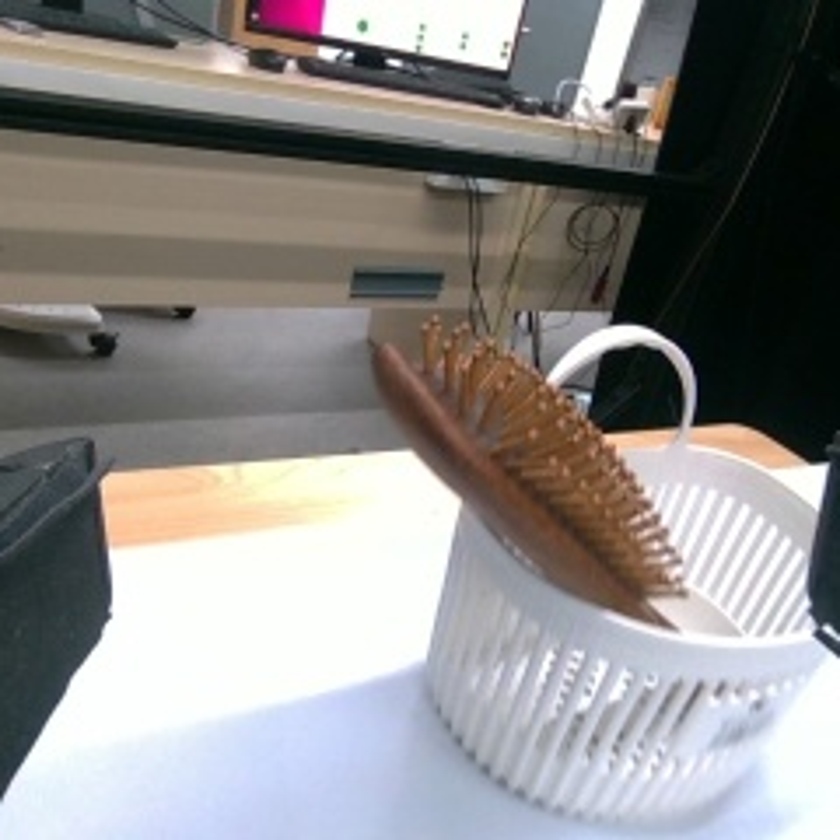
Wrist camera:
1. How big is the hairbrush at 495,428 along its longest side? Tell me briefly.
In the real world, the longest dimension of the hairbrush at 495,428 is about 0.110 m.
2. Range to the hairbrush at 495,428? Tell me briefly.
Seen from the camera, the hairbrush at 495,428 lies at a depth of 0.213 m.
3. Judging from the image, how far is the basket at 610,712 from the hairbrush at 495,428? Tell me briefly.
distance from the basket at 610,712 to the hairbrush at 495,428 is roughly 0.113 m
